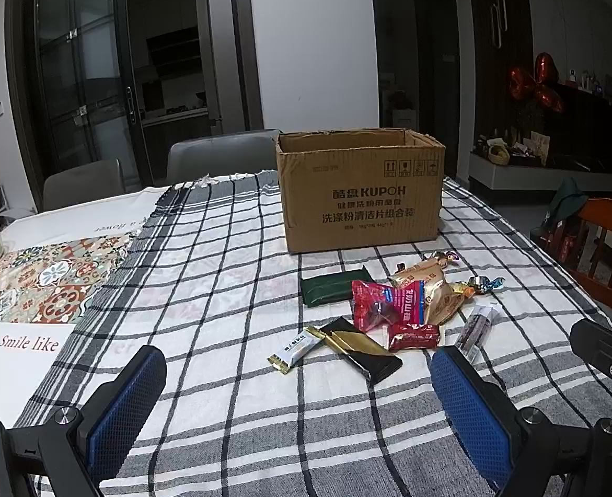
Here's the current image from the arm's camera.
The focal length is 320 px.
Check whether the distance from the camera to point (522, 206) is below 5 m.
Yes.

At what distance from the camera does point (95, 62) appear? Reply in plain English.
About 1.30 m.

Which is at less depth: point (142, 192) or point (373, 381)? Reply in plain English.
I'd say point (373, 381).

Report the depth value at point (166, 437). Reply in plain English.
Its depth is about 0.22 m.

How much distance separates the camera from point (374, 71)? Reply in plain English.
Roughly 1.42 m.

